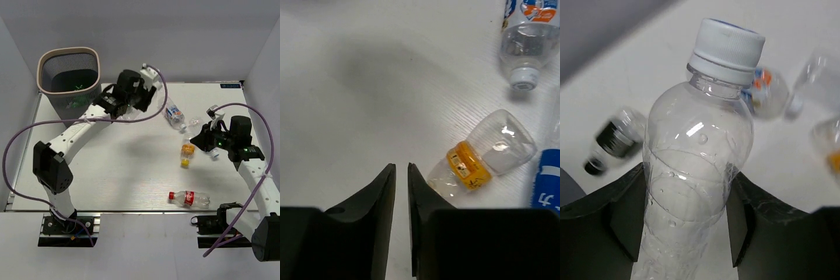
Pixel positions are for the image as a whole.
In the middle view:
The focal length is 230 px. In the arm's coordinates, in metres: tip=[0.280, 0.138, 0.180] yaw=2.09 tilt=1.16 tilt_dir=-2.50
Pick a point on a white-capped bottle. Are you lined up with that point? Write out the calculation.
White-capped bottle: pixel (531, 35)
Spot straight below the gripper: (442, 186)
Gap right in the picture ≈ 0.114 m
Gap up in the picture ≈ 0.156 m
Picture right, in the arm's axes = (cos(yaw), sin(yaw)) = (cos(2.09), sin(2.09)) = (-0.496, 0.868)
Picture up, in the arm's axes = (-sin(yaw), cos(yaw)) = (-0.868, -0.496)
Move = gap right × picture right + gap up × picture up = 0.114 × (-0.496, 0.868) + 0.156 × (-0.868, -0.496) = (-0.192, 0.022) m
Target = tip + move = (0.280, 0.138) + (-0.192, 0.022) = (0.088, 0.160) m
Length of the move = √((-0.192)² + 0.022²) = 0.193 m
Lined up (within 0.02 m)? 0.193 ≥ 0.02, so no
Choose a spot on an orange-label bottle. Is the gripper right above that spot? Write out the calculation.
Orange-label bottle: pixel (484, 154)
Spot straight below the gripper: (442, 186)
Gap right in the picture ≈ 0.056 m
Gap up in the picture ≈ 0.034 m
Picture right, in the arm's axes = (cos(yaw), sin(yaw)) = (cos(2.09), sin(2.09)) = (-0.496, 0.868)
Picture up, in the arm's axes = (-sin(yaw), cos(yaw)) = (-0.868, -0.496)
Move = gap right × picture right + gap up × picture up = 0.056 × (-0.496, 0.868) + 0.034 × (-0.868, -0.496) = (-0.057, 0.032) m
Target = tip + move = (0.280, 0.138) + (-0.057, 0.032) = (0.223, 0.170) m
Length of the move = √((-0.057)² + 0.032²) = 0.065 m
Lined up (within 0.02 m)? 0.065 ≥ 0.02, so no
